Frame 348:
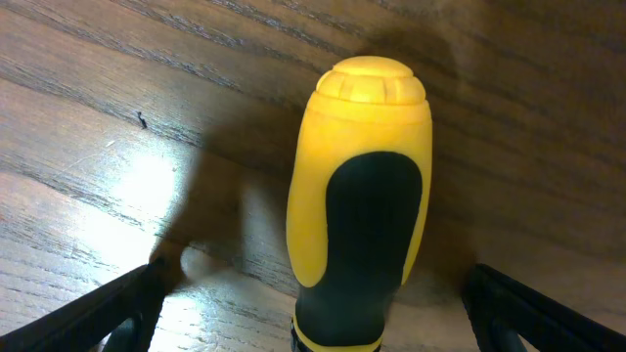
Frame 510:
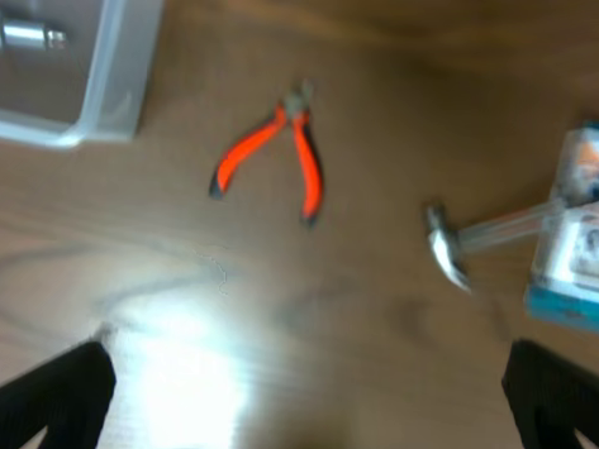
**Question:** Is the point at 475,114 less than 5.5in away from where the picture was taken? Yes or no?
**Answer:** No

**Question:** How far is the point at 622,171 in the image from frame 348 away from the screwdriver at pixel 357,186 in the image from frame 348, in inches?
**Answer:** 3.1in

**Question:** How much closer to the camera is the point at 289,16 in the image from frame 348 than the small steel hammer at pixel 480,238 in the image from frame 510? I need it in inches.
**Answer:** 9.6in

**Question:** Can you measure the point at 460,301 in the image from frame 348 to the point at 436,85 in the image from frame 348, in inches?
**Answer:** 2.6in

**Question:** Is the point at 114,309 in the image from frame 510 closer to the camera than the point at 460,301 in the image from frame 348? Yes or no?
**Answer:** No

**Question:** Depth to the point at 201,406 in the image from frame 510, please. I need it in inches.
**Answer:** 12.9in

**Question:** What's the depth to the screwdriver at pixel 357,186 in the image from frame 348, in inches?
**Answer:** 2.4in

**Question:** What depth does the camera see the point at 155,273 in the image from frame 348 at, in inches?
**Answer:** 3.6in

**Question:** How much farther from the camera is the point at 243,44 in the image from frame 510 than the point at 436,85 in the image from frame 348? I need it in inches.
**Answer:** 8.7in

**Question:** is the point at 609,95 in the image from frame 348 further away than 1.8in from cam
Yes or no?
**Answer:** Yes

